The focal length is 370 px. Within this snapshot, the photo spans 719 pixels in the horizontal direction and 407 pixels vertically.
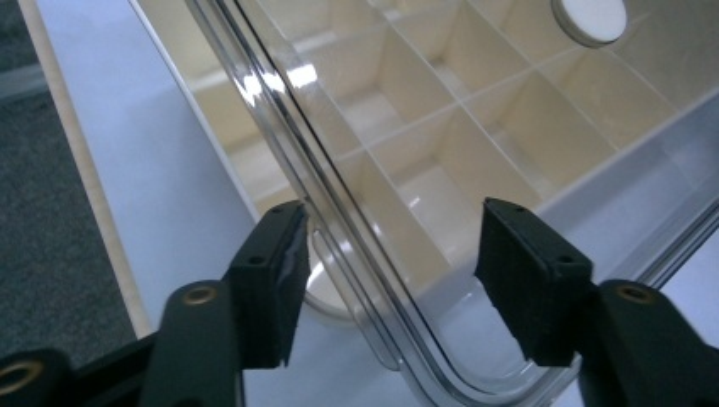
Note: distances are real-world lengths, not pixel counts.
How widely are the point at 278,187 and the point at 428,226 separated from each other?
0.086 metres

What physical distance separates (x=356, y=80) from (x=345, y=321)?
144mm

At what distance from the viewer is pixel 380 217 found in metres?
0.183

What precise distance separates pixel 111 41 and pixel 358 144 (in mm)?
190

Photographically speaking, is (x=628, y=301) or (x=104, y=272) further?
(x=104, y=272)

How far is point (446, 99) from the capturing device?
19.2 centimetres

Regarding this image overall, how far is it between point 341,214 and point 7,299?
0.942 metres

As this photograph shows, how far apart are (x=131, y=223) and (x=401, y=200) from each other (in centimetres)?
14.1

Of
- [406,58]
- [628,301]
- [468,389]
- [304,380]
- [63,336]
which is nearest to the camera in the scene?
[628,301]

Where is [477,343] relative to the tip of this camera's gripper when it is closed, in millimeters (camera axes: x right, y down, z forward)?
(50, 63, 71)

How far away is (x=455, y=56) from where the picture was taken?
25.0 centimetres

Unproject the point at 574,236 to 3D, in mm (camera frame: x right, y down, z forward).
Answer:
(128, 19, 218)

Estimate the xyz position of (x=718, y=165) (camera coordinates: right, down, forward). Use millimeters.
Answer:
(254, -27, 259)

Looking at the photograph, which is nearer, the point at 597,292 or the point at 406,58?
the point at 597,292

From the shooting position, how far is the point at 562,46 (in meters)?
0.245

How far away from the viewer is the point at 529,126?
22.4 cm

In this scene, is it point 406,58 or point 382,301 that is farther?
point 406,58

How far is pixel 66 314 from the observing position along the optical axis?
71.7 centimetres

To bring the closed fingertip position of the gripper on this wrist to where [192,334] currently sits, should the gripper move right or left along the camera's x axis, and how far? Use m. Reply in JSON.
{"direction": "left", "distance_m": 0.036}

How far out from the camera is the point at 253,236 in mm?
82

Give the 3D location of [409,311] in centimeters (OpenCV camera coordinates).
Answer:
(1.2, 2.6, 9.0)

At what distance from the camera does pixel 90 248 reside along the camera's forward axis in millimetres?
771

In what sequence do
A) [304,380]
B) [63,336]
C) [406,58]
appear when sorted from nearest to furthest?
[304,380], [406,58], [63,336]

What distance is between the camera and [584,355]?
7.0cm

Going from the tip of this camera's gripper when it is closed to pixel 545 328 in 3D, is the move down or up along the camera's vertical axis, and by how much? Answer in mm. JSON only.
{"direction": "down", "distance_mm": 18}

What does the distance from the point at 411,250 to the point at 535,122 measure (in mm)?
118

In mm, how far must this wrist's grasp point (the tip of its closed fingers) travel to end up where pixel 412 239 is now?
53
